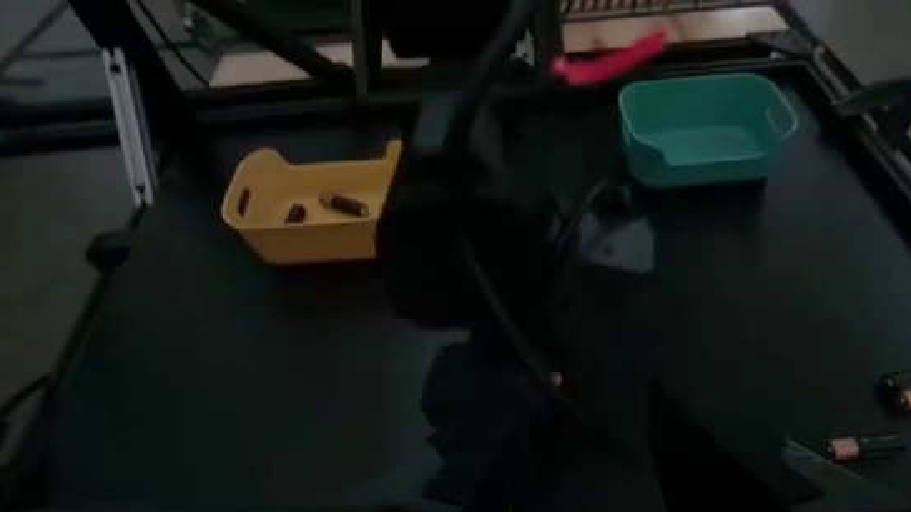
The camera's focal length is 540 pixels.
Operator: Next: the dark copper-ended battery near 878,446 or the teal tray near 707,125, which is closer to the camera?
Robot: The dark copper-ended battery
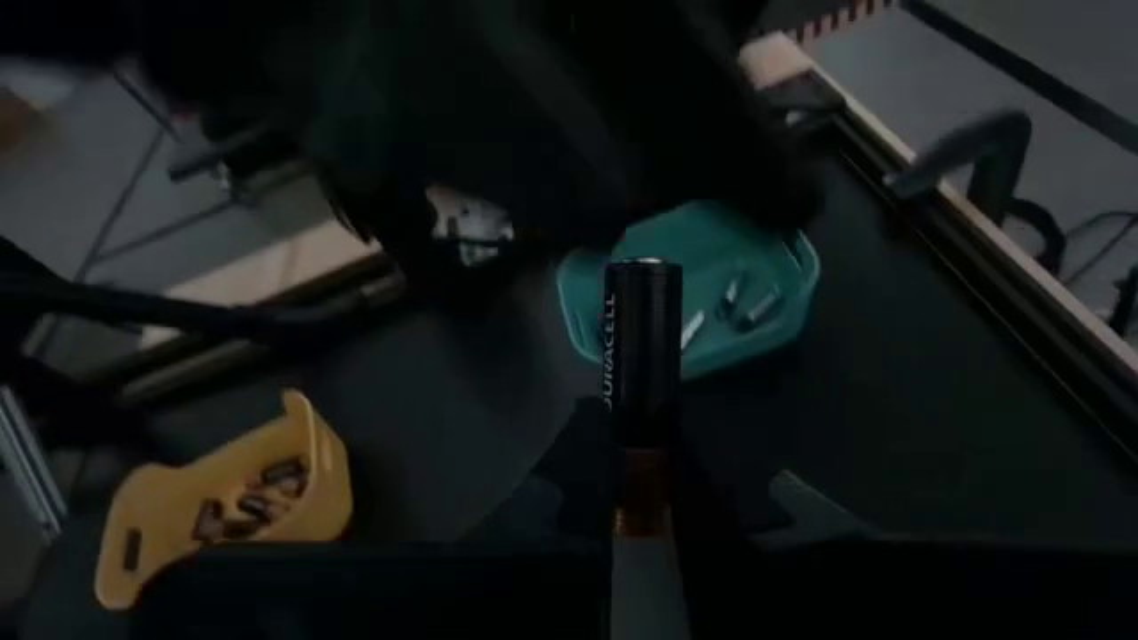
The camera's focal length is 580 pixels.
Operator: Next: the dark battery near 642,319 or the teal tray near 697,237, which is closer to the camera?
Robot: The dark battery
